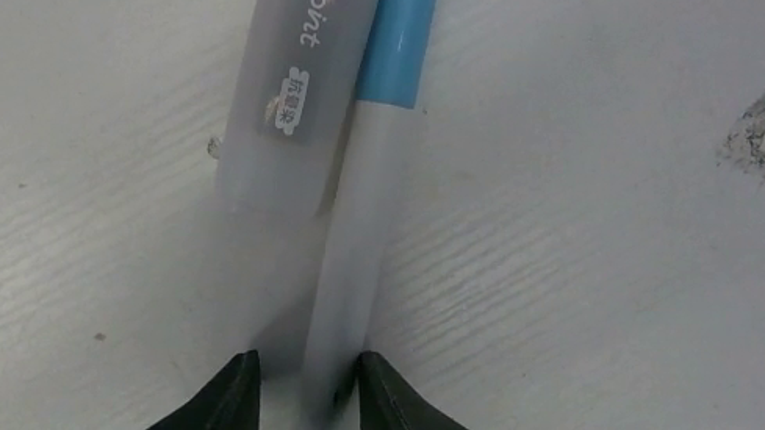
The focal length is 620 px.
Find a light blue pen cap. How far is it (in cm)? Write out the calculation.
Position in the image: (399, 36)
Edge pixels: (374, 22), (429, 34)
Apparent size = √((429 − 374)² + (34 − 22)²) = 56 px
Actual size ≈ 1.2 cm
Distance from the camera = focal length × actual size ÷ apparent size = 620 × 1.2 ÷ 56 = 13.3 cm
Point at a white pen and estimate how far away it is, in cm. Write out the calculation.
Position in the image: (385, 119)
Edge pixels: (331, 213), (390, 225)
Apparent size = √((390 − 331)² + (225 − 213)²) = 60 px
Actual size ≈ 1.3 cm
Distance from the camera = focal length × actual size ÷ apparent size = 620 × 1.3 ÷ 60 = 13.4 cm
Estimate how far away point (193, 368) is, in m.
0.152
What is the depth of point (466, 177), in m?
0.142
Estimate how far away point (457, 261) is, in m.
0.146
